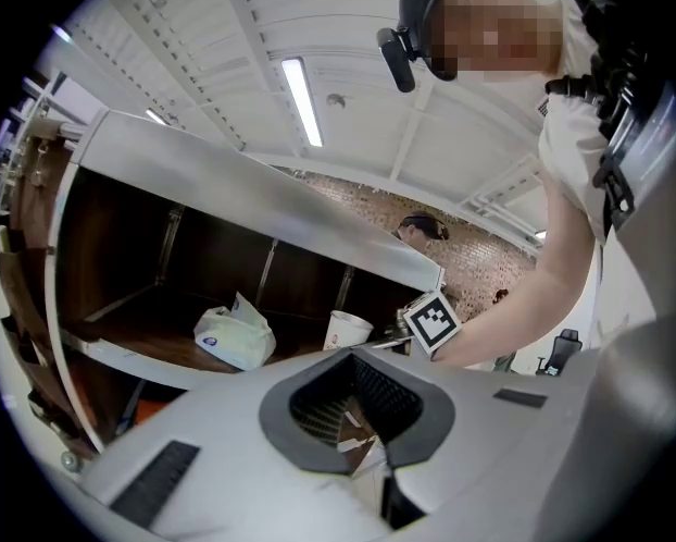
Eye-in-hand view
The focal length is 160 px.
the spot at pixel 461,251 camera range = 2.2 meters
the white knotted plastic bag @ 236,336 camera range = 0.3 meters
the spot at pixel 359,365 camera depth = 0.1 meters
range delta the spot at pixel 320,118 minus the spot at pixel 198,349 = 1.4 meters
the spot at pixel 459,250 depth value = 2.2 meters
